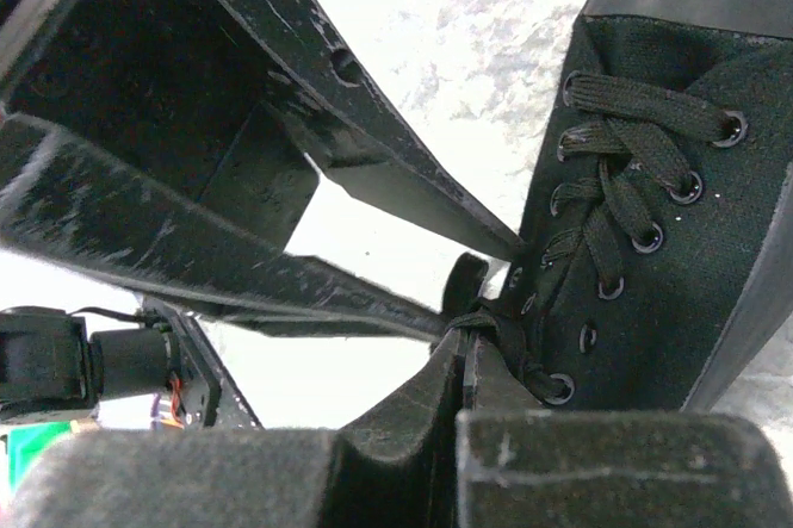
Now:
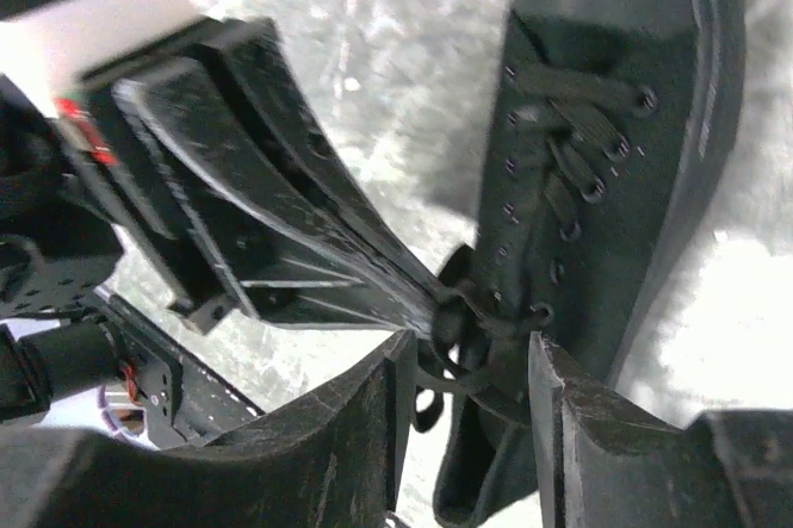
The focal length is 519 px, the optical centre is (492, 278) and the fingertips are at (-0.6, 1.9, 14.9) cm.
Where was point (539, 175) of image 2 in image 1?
[582, 211]
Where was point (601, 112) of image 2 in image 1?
[670, 137]
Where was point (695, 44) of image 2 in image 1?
out of view
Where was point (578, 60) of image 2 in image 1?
[650, 71]
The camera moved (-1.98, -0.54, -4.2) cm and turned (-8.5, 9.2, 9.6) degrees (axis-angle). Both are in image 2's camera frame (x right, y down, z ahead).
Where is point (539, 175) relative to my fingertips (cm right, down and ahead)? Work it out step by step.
Match in image 1: (582, 211)
Lens distortion: small
Without the rotation = (582, 211) rotated by (8.5, -9.2, -9.6) degrees = (480, 125)
Disparity in x = 480 - 539 = -59 px
Pixels from centre = 480 - 492 = -12 px
Depth = (focal length · move right - pixels from centre · move ahead) / disparity = (519 · (-1.98) - (-12) · (-4.2)) / (-59) = (-1027.62 - 50.4) / (-59) = -1078.02 / (-59) = 18.3 cm
Right of the camera = (x - centre x) · depth / focal length = (539 - 492) · 18.3 / 519 = 1.7 cm
Down from the camera = (y - centre y) · depth / focal length = (175 - 278) · 18.3 / 519 = -3.6 cm
Offset = (right, down, depth) - fingertips = (1.7, -3.6, 18.3) - (-0.6, 1.9, 14.9) = (2.3, -5.5, 3.4) cm
Between the fingers? no
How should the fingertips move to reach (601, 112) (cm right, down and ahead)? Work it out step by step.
Match in image 1: (670, 137)
Lens distortion: small
Without the rotation = (670, 137) rotated by (8.5, -9.2, -9.6) degrees = (556, 36)
Disparity in y = 36 - 112 = -76 px
Pixels from centre = 36 - 278 = -242 px
Depth = (focal length · move down - pixels from centre · move ahead) / disparity = (519 · (-0.54) - (-242) · (-4.2)) / (-76) = (-280.26 - 1016.4) / (-76) = -1296.66 / (-76) = 17.1 cm
Right of the camera = (x - centre x) · depth / focal length = (601 - 492) · 17.1 / 519 = 3.6 cm
Down from the camera = (y - centre y) · depth / focal length = (112 - 278) · 17.1 / 519 = -5.5 cm
Offset = (right, down, depth) - fingertips = (3.6, -5.5, 17.1) - (-0.6, 1.9, 14.9) = (4.2, -7.4, 2.2) cm
Between the fingers? no
